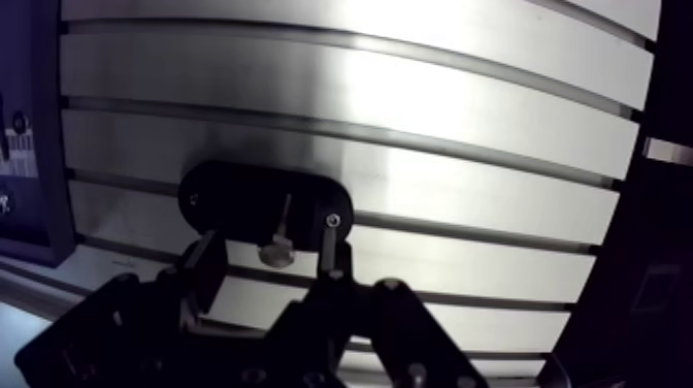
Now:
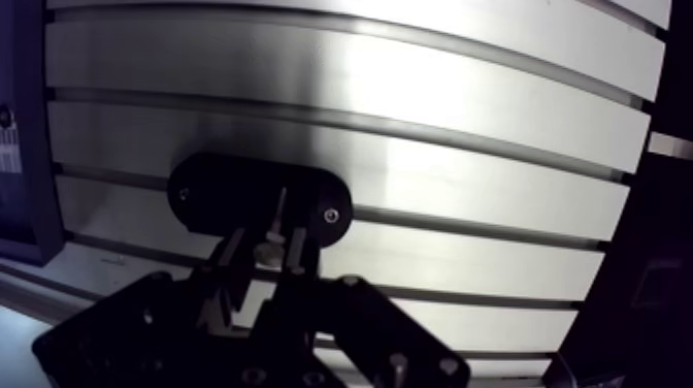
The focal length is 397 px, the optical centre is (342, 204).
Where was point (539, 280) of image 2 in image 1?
[533, 282]
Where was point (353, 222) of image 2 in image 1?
[353, 226]
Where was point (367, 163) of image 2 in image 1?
[368, 171]
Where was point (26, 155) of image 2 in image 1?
[40, 160]
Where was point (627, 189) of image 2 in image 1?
[617, 195]
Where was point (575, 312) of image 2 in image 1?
[568, 313]
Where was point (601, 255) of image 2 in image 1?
[593, 258]
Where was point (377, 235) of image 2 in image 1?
[377, 239]
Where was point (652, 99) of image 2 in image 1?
[641, 109]
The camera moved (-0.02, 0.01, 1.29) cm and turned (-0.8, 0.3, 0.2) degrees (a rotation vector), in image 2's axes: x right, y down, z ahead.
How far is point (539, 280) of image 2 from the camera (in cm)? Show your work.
Same point in image 1: (533, 282)
Lens distortion: too large to triangulate
Depth ≈ 23.7 cm
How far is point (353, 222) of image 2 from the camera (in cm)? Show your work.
Same point in image 1: (353, 226)
Lens distortion: small
With the camera's turn undone = (353, 226) rotated by (0.8, -0.3, -0.2) degrees = (351, 220)
Disparity in x = 351 - 353 = -2 px, too small to triangulate
Depth ≈ 22.2 cm
